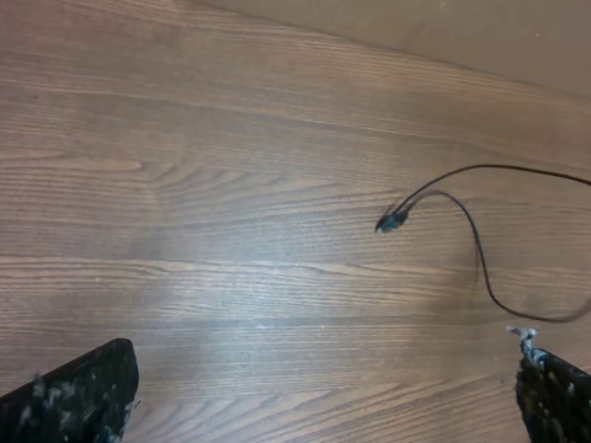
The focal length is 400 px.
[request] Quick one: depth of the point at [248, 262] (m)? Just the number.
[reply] 0.523
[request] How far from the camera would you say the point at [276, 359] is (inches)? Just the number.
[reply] 19.8
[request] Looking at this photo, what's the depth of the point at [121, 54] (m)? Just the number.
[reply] 0.546
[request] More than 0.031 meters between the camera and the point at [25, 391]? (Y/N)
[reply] Y
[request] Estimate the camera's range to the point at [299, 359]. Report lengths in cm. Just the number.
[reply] 51.0
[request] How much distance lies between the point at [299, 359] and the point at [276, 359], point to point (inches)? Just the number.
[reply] 1.2
